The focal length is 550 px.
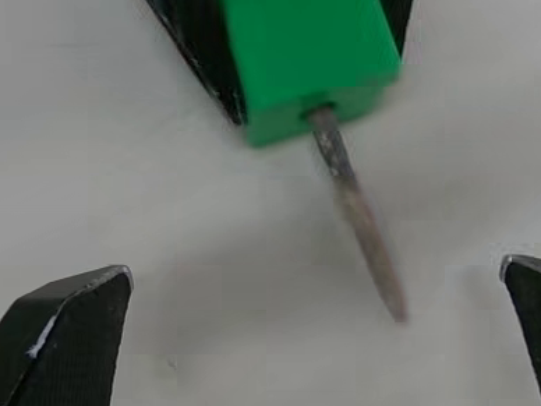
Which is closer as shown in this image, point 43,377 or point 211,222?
point 43,377

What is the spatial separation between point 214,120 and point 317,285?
0.042 metres

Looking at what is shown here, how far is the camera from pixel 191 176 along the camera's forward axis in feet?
0.386

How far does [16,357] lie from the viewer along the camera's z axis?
0.062 metres

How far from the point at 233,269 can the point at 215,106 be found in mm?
36

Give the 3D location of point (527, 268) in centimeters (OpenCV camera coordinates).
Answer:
(4.5, 1.1, 9.4)

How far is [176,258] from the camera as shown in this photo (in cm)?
11.3

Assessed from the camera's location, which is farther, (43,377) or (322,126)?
(322,126)

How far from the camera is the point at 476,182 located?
118 millimetres

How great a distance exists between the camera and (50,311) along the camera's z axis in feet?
0.228

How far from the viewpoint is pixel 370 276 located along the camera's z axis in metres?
0.113

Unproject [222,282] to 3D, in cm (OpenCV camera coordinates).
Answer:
(-1.0, 1.7, 11.2)

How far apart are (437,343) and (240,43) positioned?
70 mm

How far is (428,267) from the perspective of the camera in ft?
0.372

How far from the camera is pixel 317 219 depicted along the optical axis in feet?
0.381

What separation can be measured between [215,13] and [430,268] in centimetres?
6.6

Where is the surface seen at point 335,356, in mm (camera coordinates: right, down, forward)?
(13, 31, 110)

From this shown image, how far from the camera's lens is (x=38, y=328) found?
6.7 cm

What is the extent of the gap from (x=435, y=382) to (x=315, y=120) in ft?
0.191
